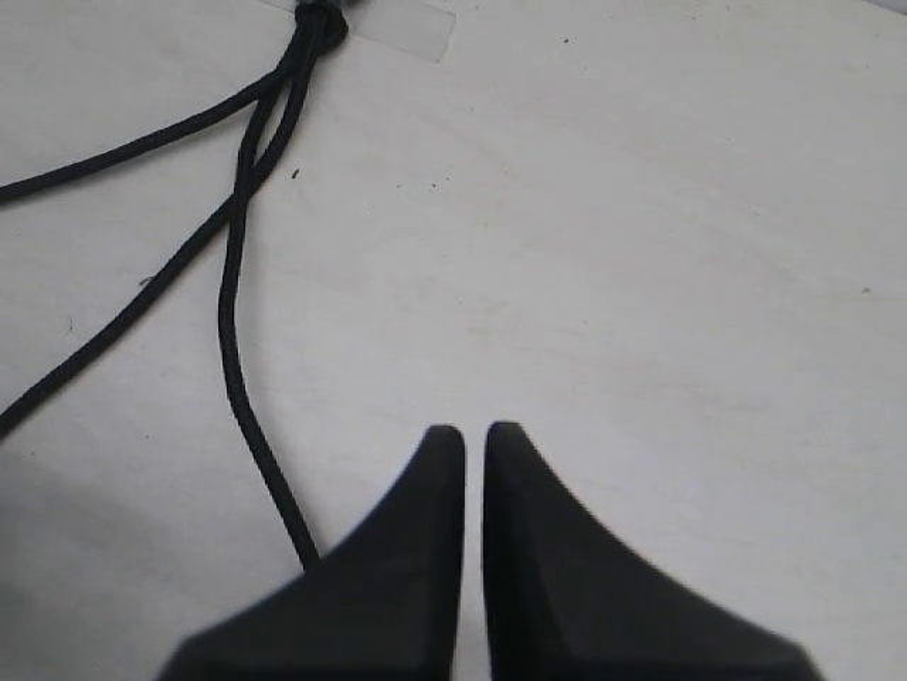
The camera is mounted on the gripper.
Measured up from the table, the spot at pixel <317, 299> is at 0.000 m.
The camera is 0.281 m above the table.
